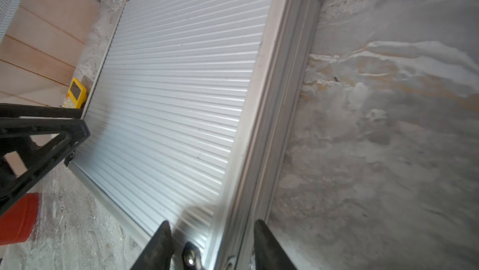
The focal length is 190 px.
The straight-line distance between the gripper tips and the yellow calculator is 41.2 cm.
